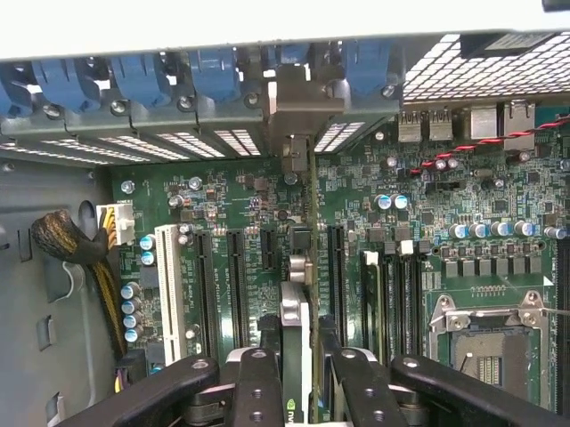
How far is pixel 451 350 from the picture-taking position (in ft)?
0.721

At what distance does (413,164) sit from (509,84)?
68 millimetres

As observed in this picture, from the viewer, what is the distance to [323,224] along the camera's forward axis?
21.6 centimetres

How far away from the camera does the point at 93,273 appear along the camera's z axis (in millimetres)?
197

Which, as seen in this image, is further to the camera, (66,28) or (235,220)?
(235,220)

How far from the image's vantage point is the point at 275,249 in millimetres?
211

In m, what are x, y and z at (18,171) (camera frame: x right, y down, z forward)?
(-0.114, -0.020, 0.149)

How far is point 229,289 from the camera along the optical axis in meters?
0.219

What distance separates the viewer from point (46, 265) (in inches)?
6.46

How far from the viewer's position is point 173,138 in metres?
0.129

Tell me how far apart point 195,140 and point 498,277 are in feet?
0.654

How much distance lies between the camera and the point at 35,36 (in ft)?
0.208

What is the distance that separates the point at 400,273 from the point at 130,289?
16.5 centimetres

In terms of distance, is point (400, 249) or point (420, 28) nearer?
point (420, 28)

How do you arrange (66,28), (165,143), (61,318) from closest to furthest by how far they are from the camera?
(66,28) < (165,143) < (61,318)

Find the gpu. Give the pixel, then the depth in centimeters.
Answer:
[297,307], 14.4 centimeters

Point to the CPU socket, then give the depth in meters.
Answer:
(485, 342), 0.219 meters

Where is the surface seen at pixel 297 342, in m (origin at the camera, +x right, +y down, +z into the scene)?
(0.005, 0.050, 0.139)

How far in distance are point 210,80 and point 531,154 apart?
8.30 inches
